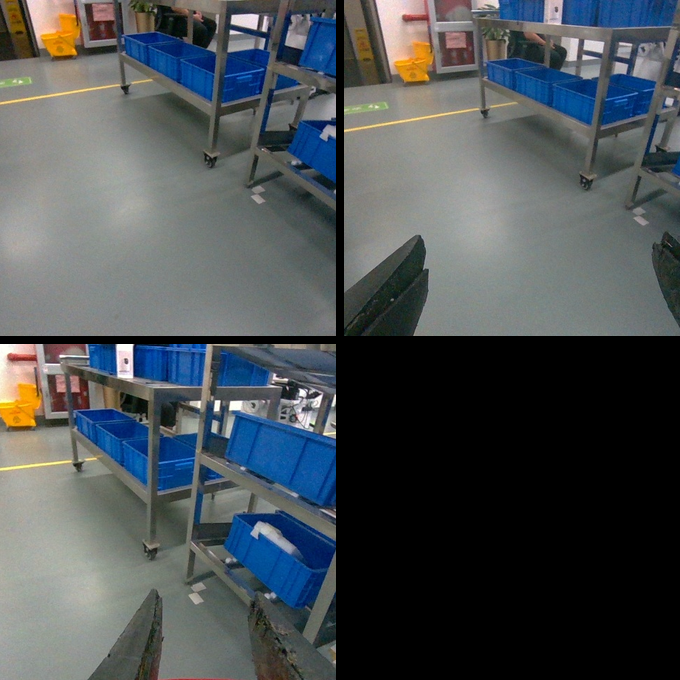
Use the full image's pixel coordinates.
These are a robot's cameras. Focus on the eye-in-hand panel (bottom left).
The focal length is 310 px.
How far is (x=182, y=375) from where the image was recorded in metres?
1.576

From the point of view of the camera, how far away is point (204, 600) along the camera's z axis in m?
1.435

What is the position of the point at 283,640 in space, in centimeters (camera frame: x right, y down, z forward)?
(2.9, 3.2, 7.4)

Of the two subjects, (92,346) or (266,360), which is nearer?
(266,360)

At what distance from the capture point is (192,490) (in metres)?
1.293

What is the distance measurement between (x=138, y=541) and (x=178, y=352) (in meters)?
1.065

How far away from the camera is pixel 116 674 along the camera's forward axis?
0.065m

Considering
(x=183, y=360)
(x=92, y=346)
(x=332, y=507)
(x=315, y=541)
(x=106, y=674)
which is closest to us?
(x=106, y=674)

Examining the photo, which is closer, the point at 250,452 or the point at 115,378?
the point at 250,452

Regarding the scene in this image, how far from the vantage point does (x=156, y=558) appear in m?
1.706

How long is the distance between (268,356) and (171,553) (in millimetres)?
1119

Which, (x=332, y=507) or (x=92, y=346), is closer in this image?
(x=332, y=507)

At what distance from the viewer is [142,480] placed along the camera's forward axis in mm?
1664

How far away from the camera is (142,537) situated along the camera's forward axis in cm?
188.9

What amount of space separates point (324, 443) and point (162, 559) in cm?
109.4

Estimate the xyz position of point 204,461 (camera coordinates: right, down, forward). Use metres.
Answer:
(0.140, -0.191, 1.181)

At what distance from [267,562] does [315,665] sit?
3.734 ft

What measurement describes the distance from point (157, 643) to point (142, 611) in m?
0.017

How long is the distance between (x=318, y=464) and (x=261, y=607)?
85.8cm

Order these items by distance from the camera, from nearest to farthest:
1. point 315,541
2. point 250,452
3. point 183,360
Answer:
point 250,452 → point 315,541 → point 183,360

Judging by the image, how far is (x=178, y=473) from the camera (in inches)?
61.88

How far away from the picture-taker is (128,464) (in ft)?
5.860

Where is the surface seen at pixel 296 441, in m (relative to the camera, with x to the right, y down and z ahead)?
(0.378, -0.207, 0.892)
